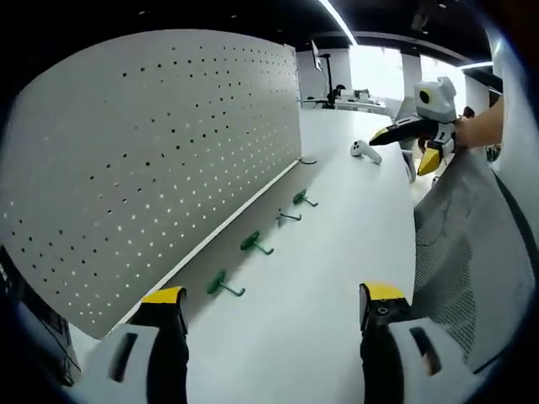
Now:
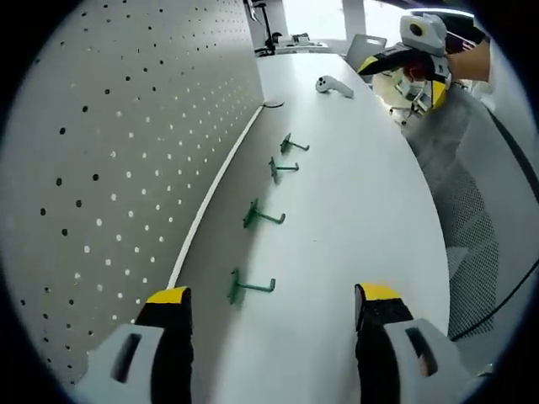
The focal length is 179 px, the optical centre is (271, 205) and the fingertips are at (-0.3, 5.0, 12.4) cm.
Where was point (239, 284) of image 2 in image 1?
[220, 283]
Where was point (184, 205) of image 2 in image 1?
[195, 229]
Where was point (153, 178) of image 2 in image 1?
[177, 204]
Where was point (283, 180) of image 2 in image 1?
[285, 225]
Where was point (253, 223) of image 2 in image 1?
[248, 249]
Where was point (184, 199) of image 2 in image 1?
[197, 225]
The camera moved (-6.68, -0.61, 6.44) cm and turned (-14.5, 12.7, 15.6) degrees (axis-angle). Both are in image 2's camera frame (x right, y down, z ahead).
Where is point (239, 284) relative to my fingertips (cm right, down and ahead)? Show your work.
Same point in image 1: (220, 283)
Lens distortion: small
Without the rotation = (220, 283) rotated by (14.5, -12.7, -15.6) degrees = (198, 253)
Disparity in x = 198 - 239 = -41 px
Pixels from centre = 198 - 271 = -73 px
Depth = (focal length * move right - pixels from centre * move ahead) / disparity = (179 * (-6.68) - (-73) * 6.44) / (-41) = (-1195.72 - (-470.12)) / (-41) = -725.6 / (-41) = 17.7 cm
Right of the camera: about -3.6 cm
Down from the camera: about 8.6 cm
From the fingertips = (right, down, depth) - fingertips = (-3.6, 8.6, 17.7) - (-0.3, 5.0, 12.4) = (-3.3, 3.6, 5.3) cm
Between the fingers? no
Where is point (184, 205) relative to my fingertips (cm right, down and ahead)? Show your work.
Same point in image 1: (195, 229)
Lens distortion: too large to triangulate
Depth: about 20.7 cm
Right of the camera: about -11.2 cm
Down from the camera: about 0.0 cm
From the fingertips = (right, down, depth) - fingertips = (-11.2, 0.0, 20.7) - (-0.3, 5.0, 12.4) = (-10.9, -5.0, 8.3) cm
Between the fingers? no
